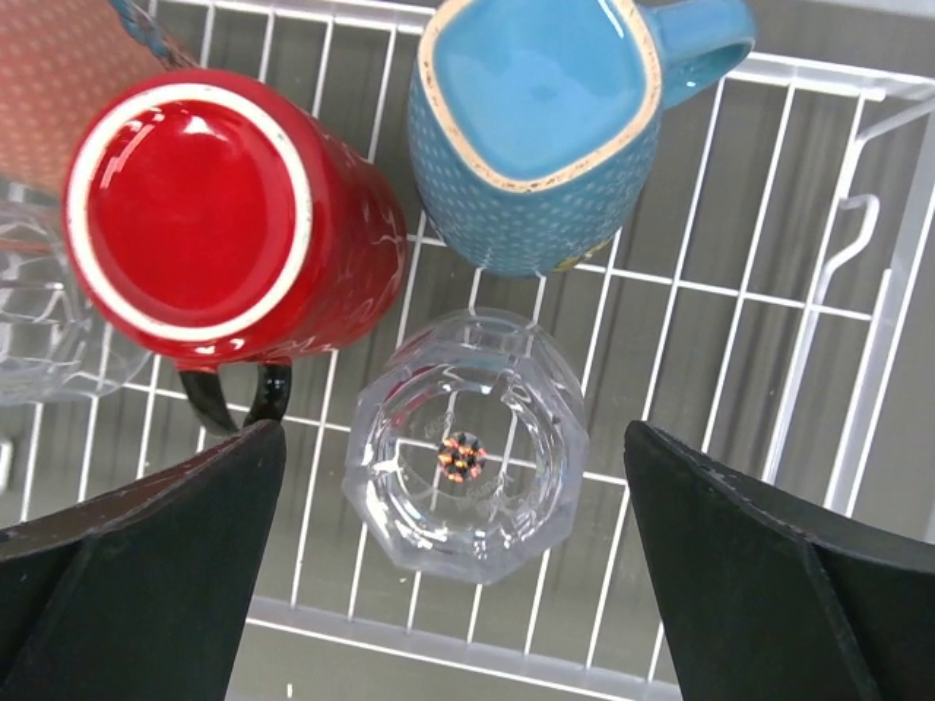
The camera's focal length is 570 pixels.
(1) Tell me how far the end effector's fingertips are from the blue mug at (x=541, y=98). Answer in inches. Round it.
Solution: 3
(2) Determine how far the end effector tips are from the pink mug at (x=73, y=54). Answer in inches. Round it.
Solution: 6
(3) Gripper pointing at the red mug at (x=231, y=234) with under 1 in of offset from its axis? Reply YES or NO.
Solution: NO
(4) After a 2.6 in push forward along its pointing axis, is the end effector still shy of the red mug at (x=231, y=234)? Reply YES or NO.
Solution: NO
